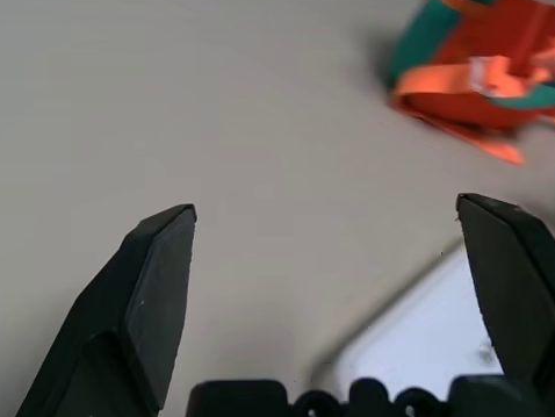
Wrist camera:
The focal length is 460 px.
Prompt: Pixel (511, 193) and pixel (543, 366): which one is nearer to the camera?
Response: Pixel (543, 366).

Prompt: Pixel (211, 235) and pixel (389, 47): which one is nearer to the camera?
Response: Pixel (211, 235).

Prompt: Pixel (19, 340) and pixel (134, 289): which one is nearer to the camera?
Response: Pixel (134, 289).

